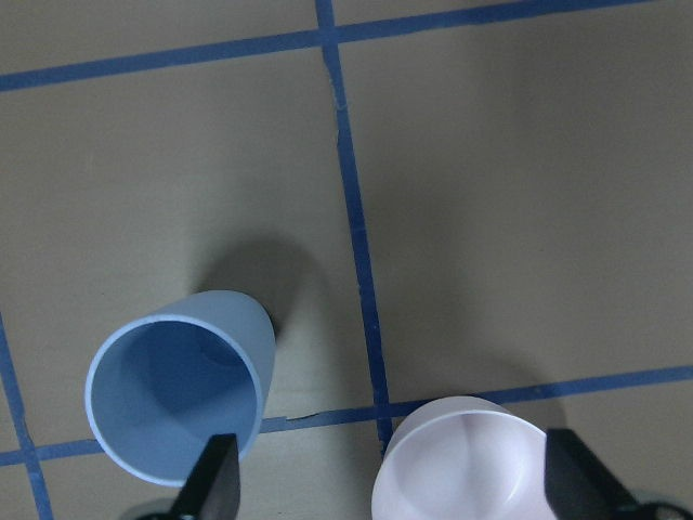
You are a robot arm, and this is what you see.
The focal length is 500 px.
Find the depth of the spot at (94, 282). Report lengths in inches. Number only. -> 11.3
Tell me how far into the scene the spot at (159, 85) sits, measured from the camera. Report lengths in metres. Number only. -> 0.266
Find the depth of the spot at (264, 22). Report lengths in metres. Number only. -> 0.261
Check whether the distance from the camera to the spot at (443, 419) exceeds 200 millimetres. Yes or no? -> yes
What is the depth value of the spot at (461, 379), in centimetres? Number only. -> 29.6
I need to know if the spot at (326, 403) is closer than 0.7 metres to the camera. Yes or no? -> yes
